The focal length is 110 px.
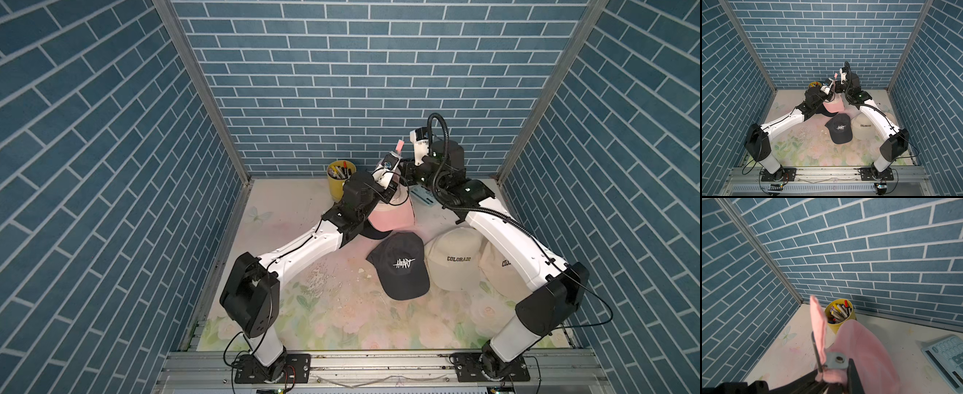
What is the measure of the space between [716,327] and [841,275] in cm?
59.5

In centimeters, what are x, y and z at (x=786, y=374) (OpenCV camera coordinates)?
(-19.8, 32.1, 51.2)

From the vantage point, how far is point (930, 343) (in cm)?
37.3

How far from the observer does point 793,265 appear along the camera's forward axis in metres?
0.630

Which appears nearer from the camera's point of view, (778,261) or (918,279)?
(918,279)

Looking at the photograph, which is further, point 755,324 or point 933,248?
point 755,324

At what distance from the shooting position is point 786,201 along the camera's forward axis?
0.395 meters

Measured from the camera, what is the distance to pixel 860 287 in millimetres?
498

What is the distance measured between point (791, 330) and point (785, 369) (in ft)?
0.651

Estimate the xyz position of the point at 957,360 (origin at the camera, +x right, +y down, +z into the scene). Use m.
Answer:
(0.373, 0.181, 0.303)

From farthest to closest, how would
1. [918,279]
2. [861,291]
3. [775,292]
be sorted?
[775,292], [861,291], [918,279]

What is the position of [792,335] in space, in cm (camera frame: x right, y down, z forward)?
(-21.8, 20.5, 65.7)

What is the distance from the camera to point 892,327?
0.464 m

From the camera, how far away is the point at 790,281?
76.2cm

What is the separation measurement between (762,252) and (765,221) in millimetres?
179

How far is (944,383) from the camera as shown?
0.985 feet

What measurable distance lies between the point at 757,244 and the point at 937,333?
88.5 centimetres

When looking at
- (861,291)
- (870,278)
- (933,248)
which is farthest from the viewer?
(861,291)

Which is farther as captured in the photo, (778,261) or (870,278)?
(778,261)

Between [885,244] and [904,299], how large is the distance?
0.226 m

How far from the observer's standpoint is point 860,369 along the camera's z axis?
11.8 centimetres

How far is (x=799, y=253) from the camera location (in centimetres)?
54.0

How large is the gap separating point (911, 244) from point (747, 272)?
0.723 m
